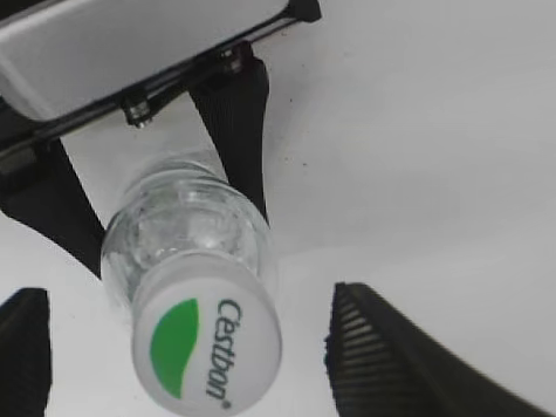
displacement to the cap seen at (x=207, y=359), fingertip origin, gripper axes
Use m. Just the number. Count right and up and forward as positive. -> [0.003, -0.003, -0.007]
